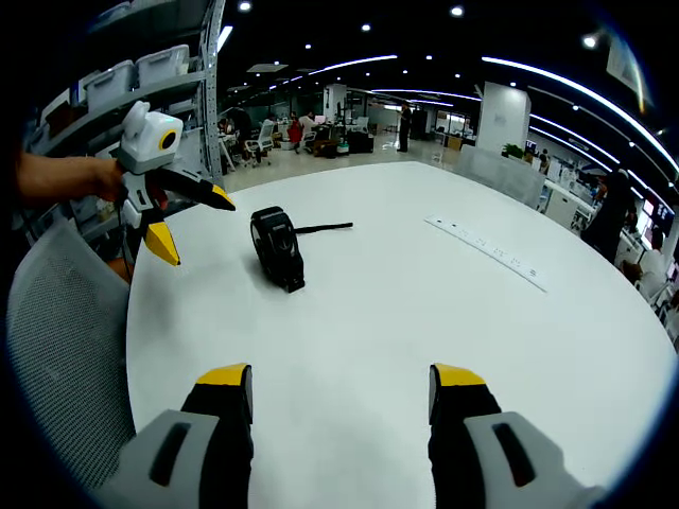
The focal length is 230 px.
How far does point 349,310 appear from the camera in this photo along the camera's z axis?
25.8 cm

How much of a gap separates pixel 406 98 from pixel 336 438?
691.6 centimetres

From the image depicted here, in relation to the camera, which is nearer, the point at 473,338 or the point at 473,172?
the point at 473,338

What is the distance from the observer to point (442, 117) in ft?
15.718

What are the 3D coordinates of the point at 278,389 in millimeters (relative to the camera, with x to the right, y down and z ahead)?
(-61, 117, 174)

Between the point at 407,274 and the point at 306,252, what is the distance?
0.158 m

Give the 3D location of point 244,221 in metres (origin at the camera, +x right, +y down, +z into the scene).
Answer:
(-0.211, -0.085, 0.432)

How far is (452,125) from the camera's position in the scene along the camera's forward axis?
15.306 feet

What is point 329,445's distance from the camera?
135 millimetres

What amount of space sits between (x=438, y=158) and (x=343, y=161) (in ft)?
7.416

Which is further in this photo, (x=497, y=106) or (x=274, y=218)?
(x=497, y=106)

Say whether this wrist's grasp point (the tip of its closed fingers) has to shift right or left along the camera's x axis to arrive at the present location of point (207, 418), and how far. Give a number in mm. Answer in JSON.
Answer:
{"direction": "left", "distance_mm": 52}

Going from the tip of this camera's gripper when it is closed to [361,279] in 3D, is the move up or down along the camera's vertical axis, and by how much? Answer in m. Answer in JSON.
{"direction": "up", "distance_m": 0.038}

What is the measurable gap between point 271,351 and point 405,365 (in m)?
0.136

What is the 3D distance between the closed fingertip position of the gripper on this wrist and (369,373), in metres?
0.083

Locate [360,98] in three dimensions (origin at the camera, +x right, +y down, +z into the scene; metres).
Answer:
(0.401, -4.422, 4.899)

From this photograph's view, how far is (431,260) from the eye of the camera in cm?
34.4

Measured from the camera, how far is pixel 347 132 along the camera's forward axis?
4110 millimetres

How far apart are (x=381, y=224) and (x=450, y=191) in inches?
15.69

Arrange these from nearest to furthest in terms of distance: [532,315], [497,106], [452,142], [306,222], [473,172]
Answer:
[532,315] < [306,222] < [473,172] < [497,106] < [452,142]

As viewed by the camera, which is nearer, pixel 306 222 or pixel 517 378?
pixel 517 378

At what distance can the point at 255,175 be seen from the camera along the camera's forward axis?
314.8 cm

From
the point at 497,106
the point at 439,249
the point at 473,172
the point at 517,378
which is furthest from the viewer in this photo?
the point at 497,106

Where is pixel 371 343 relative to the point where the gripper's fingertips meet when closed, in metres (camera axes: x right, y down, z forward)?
(0.024, 0.023, 0.096)

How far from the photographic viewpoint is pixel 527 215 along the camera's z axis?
0.592m

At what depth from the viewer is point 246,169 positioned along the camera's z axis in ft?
11.631

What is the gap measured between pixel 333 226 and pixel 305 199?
163 mm
